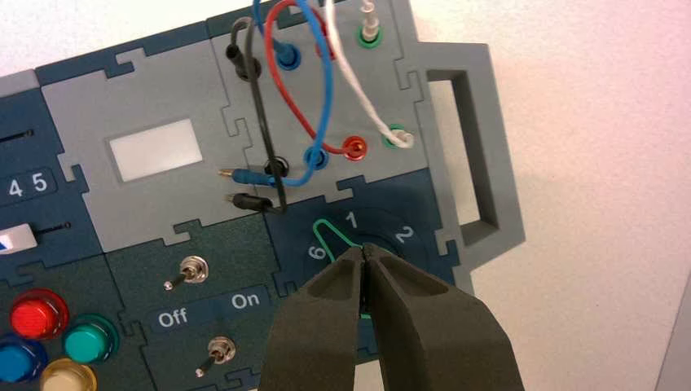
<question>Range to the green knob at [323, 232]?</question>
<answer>Around 20.1 cm</answer>
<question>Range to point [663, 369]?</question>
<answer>Around 31.0 cm</answer>
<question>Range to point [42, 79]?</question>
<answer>Around 18.8 cm</answer>
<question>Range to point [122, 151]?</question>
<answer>Around 19.4 cm</answer>
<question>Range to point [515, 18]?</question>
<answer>Around 26.4 cm</answer>
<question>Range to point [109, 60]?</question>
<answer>Around 18.7 cm</answer>
